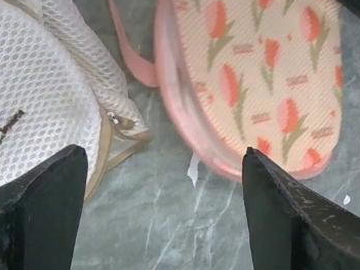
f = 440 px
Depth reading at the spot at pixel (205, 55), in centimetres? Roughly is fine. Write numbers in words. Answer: twenty-nine centimetres
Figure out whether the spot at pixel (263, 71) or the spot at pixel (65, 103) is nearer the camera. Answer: the spot at pixel (65, 103)
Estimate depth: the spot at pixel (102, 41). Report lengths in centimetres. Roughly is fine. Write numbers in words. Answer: thirty centimetres
